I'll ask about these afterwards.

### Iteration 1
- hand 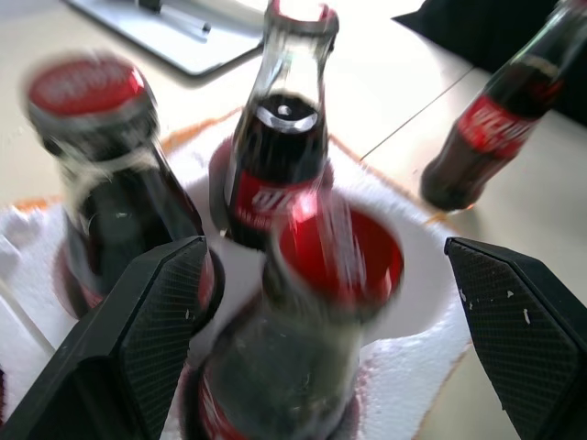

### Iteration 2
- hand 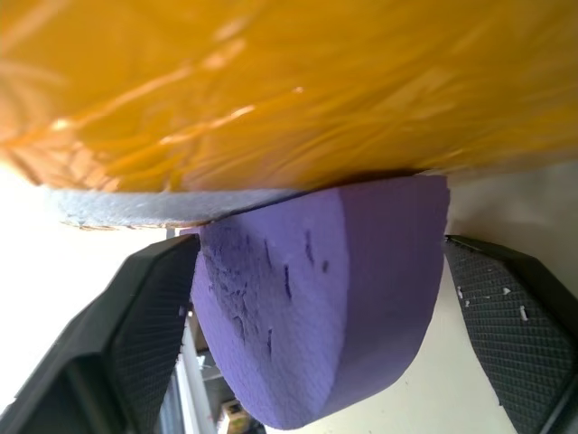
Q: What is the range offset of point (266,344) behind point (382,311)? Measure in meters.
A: About 0.021 metres
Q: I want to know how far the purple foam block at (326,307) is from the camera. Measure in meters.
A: About 0.063 metres
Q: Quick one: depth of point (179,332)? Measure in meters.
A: About 0.083 metres
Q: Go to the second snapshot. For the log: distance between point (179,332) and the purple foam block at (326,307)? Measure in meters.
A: About 0.040 metres
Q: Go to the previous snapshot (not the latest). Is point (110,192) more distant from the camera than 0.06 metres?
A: Yes
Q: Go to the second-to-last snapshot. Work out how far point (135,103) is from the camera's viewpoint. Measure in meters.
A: About 0.099 metres
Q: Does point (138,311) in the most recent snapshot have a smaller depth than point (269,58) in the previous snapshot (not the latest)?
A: Yes
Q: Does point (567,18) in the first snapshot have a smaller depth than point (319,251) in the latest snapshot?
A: No
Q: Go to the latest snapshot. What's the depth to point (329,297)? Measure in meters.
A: About 0.062 metres
